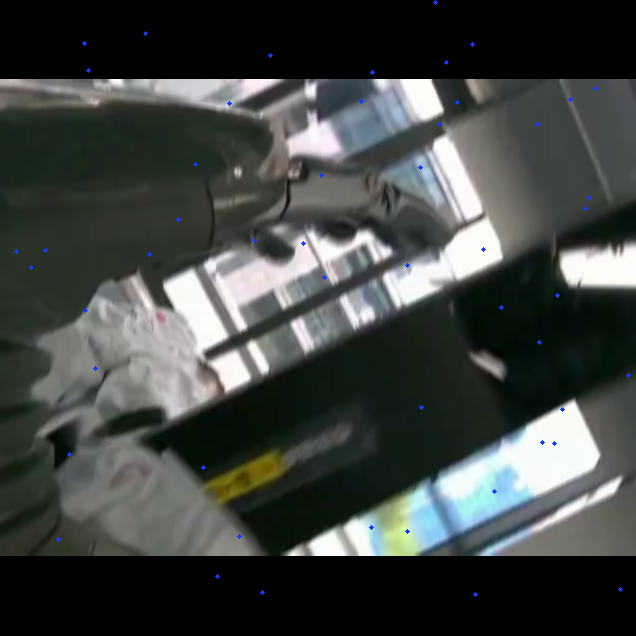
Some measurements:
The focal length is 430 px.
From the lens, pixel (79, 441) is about thirty-nine centimetres away.
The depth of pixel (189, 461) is thirty-two centimetres.
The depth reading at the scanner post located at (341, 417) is thirty-one centimetres.
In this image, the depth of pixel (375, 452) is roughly thirty-one centimetres.
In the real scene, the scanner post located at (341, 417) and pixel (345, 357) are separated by four centimetres, point to point.
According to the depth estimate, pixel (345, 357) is thirty-one centimetres from the camera.
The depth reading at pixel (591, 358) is twenty-nine centimetres.
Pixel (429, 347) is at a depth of thirty-one centimetres.
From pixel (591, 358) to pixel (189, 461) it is thirty centimetres.
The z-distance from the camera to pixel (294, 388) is thirty-one centimetres.
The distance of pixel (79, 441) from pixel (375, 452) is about twenty-seven centimetres.
